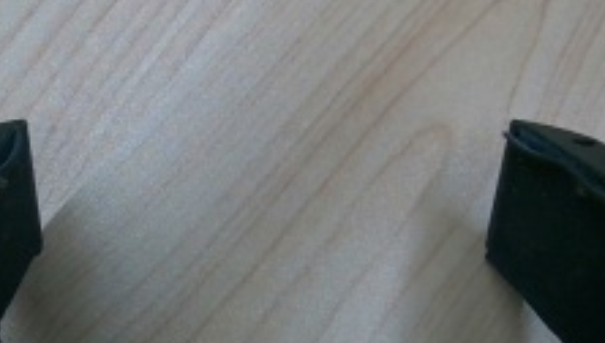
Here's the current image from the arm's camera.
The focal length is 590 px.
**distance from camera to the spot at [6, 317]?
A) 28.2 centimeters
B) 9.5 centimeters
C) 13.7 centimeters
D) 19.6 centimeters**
B) 9.5 centimeters

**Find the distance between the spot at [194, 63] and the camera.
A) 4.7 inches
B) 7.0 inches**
A) 4.7 inches

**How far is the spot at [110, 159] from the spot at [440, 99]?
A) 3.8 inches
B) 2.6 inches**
B) 2.6 inches

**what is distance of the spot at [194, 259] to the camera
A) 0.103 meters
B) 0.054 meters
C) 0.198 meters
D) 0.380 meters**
A) 0.103 meters

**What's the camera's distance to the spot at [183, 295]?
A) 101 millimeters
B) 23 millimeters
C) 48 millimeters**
A) 101 millimeters

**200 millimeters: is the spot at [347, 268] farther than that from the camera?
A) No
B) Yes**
A) No

